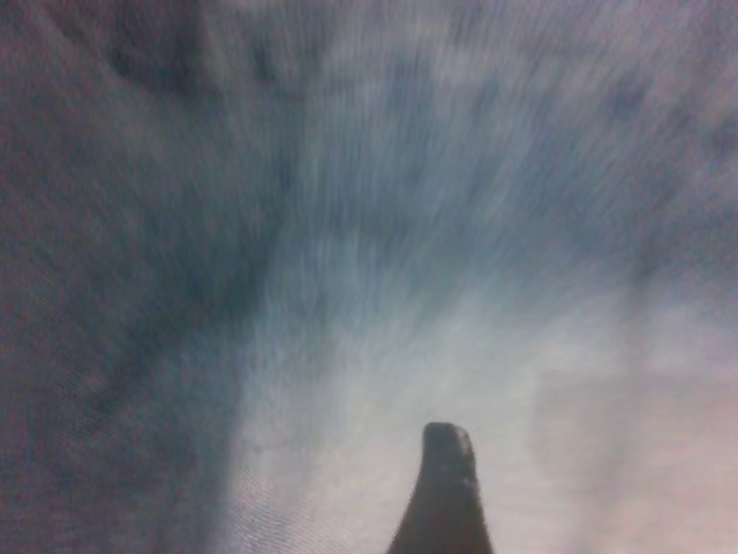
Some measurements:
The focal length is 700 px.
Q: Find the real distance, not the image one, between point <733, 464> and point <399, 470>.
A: 0.084 m.
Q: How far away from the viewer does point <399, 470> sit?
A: 0.196 m.
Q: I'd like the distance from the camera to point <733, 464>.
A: 0.150 m.
